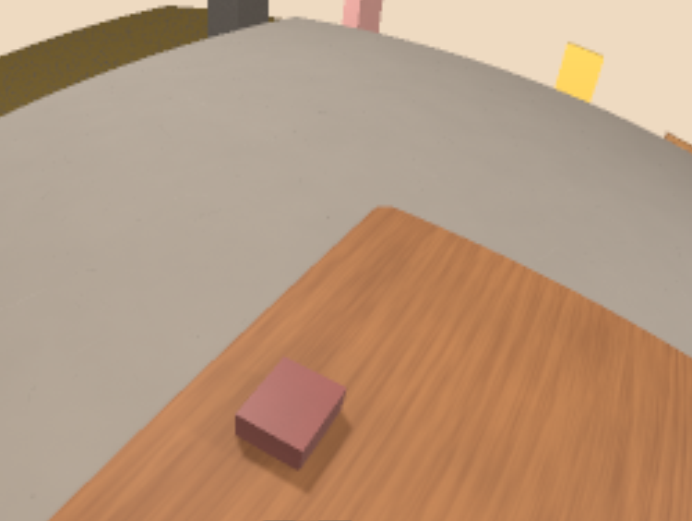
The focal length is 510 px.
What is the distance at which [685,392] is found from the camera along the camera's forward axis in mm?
294

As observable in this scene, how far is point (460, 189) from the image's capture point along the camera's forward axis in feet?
1.48

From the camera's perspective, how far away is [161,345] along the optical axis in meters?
0.26

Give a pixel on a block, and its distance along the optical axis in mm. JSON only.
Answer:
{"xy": [289, 414], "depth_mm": 216}

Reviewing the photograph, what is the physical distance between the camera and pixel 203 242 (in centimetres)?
33.6

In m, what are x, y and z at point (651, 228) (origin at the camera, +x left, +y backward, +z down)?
(-0.323, -0.477, -0.046)

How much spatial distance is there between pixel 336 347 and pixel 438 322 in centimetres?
6.9

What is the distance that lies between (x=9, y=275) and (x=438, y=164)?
0.38m

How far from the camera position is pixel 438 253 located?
0.36 metres

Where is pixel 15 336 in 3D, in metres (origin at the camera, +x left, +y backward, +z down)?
(0.188, -0.246, 0.038)

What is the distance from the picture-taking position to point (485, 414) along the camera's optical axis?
0.26m

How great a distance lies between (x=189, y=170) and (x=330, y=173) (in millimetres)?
119

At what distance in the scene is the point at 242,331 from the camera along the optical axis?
27.6 cm

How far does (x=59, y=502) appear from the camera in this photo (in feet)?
0.58
